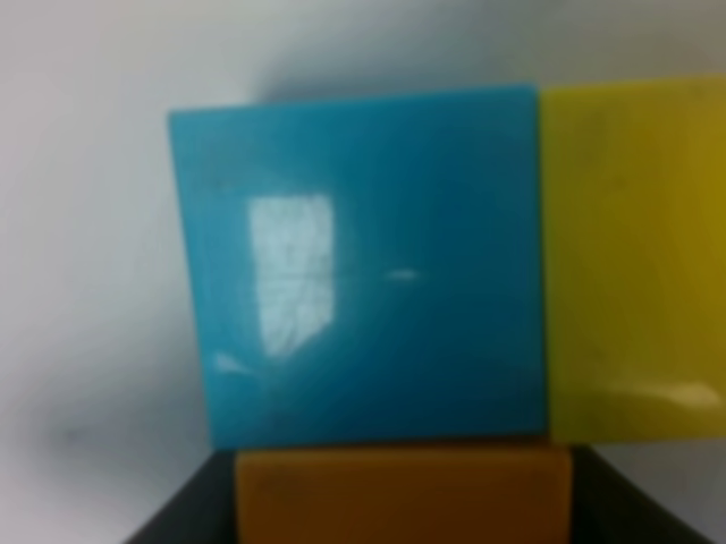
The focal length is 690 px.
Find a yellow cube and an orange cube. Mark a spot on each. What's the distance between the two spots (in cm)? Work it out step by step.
Yellow cube: pixel (635, 261), depth: about 8.5 cm
Orange cube: pixel (403, 493), depth: about 8.9 cm
Offset across the image: about 4.1 cm
Depth offset = 8.9 - 8.5 = 0.4 cm
Straight-line distance = sqrt(offset across the image^2 + depth offset^2) = sqrt(4.1^2 + 0.4^2) = 4.1 cm
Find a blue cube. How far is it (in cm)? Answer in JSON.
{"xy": [363, 268], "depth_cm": 8.5}
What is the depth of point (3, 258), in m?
0.13
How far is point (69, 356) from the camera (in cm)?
12.8
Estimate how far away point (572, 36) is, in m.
0.12
